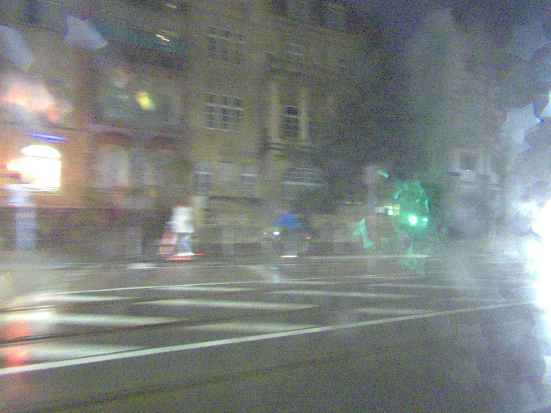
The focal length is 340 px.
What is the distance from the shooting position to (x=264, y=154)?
20523 mm

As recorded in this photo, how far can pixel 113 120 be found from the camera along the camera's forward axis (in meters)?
19.1

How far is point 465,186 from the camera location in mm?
28373

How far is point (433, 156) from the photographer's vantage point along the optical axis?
1225 inches

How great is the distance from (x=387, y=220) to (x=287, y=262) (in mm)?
8774

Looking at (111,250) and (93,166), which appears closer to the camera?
(111,250)

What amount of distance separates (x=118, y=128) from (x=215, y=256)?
969 centimetres

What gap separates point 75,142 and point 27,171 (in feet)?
27.6

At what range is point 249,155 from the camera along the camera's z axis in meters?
21.7

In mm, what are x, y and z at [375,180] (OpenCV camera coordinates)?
(5038, -1278, 16755)

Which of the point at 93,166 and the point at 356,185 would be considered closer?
the point at 356,185

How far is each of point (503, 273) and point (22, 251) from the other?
13530 millimetres

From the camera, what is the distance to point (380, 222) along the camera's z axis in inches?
710

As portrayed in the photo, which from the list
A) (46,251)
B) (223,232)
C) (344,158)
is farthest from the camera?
(344,158)

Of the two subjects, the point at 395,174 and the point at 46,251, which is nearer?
the point at 46,251

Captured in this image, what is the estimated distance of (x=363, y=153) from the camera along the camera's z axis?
1722 centimetres

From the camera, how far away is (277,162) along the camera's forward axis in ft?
66.5

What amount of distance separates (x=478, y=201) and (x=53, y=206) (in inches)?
1206

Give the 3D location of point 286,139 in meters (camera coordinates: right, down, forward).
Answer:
(0.69, -3.92, 20.52)

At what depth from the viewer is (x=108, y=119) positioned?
749 inches

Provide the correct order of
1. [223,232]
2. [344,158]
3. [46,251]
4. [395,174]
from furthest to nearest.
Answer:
[344,158]
[395,174]
[223,232]
[46,251]

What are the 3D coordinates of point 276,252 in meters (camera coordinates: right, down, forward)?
(0.06, 1.53, 11.70)

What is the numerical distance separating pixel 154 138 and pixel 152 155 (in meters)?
0.91
